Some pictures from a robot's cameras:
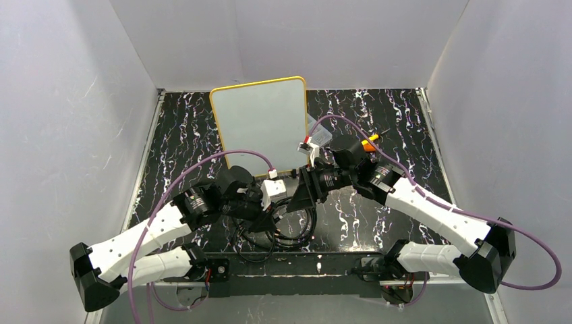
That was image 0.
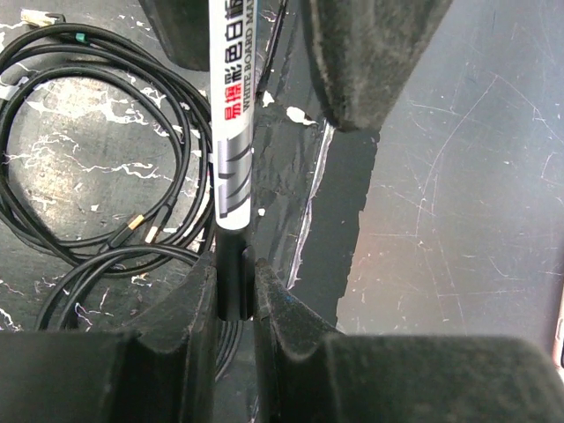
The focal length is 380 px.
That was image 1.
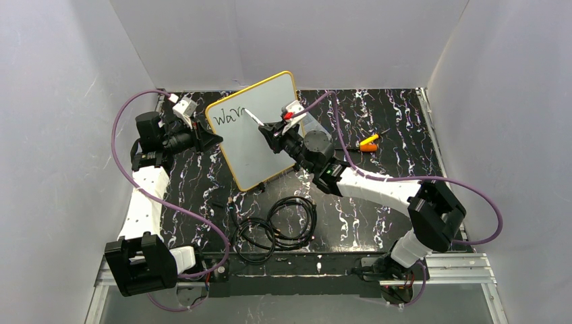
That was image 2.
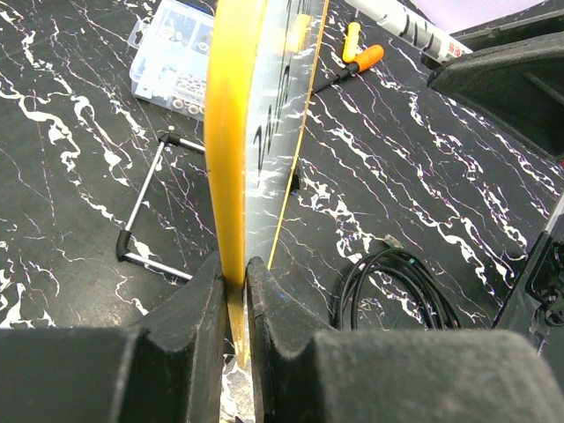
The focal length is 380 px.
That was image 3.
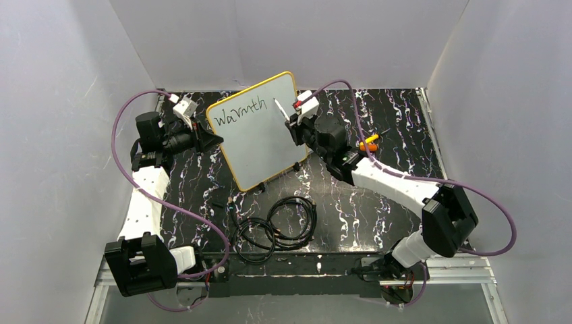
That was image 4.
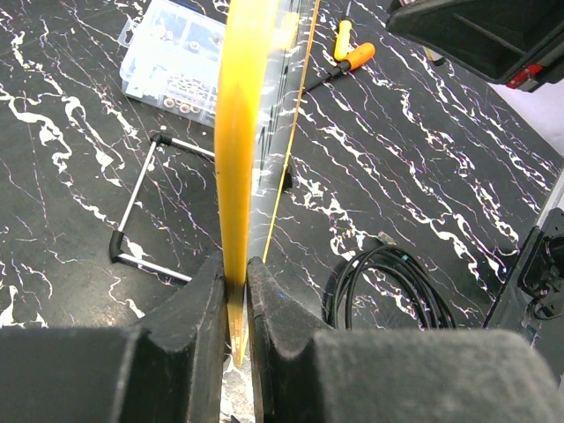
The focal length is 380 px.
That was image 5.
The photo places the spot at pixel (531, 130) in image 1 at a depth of 44.4 cm.
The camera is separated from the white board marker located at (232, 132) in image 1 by 9.0 cm.
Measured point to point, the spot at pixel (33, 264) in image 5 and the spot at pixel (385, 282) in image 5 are 38.2 cm apart.
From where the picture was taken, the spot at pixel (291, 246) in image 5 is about 43.9 cm away.
